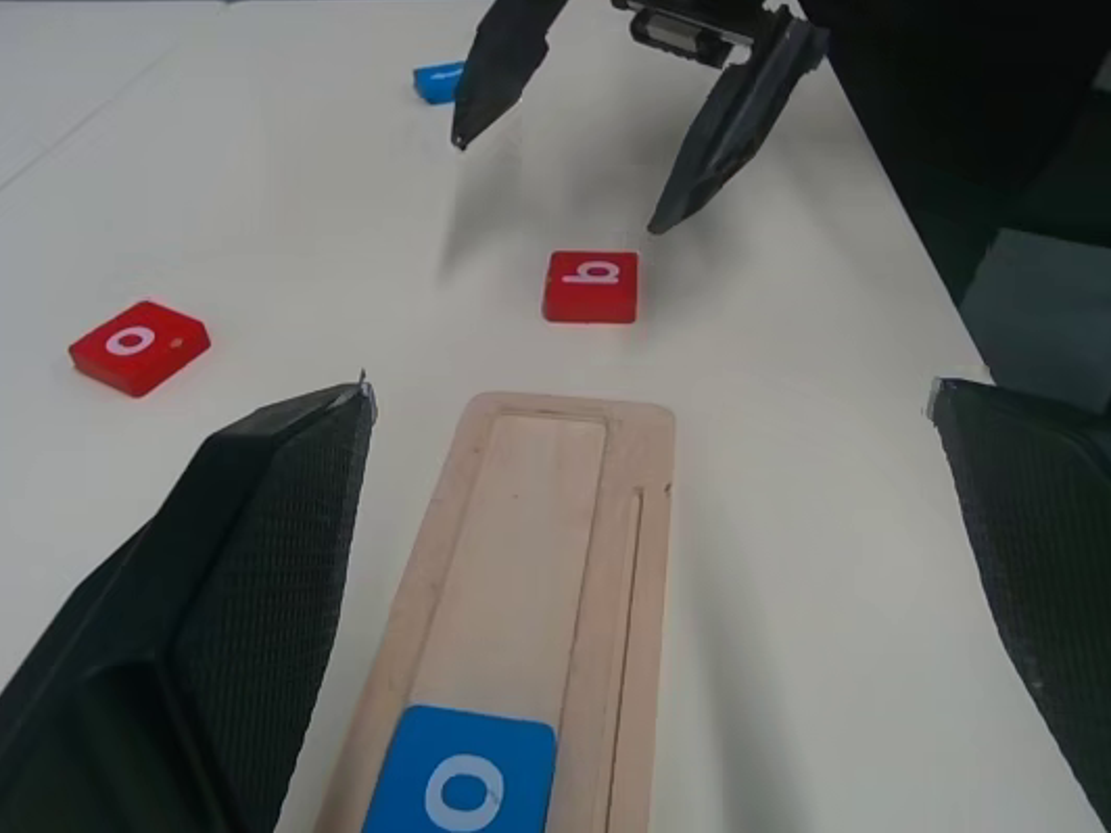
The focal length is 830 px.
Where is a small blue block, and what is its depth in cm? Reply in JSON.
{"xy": [466, 771], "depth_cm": 14.7}
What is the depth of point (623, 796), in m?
0.150
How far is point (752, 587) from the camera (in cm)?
19.1
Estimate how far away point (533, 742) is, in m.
0.152
